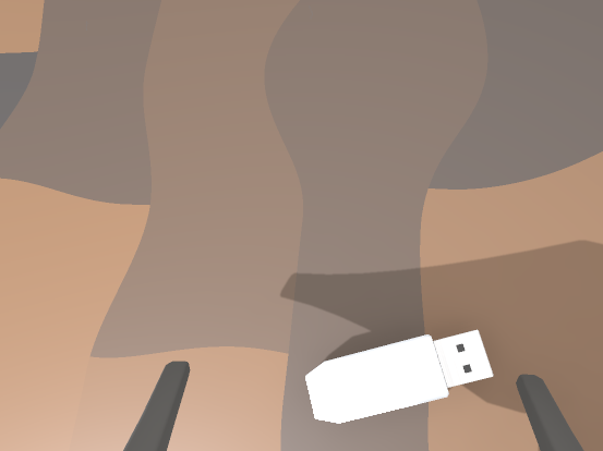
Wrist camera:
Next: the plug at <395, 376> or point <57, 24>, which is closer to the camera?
the plug at <395, 376>
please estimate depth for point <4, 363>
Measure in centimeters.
The camera is 15.1 centimeters from point <4, 363>.
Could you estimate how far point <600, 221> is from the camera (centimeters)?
Its depth is about 12.0 centimeters.
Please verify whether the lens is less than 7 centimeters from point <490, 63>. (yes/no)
No.
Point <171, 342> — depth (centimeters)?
It's roughly 13.9 centimeters from the lens.
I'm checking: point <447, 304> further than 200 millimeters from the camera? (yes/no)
No.
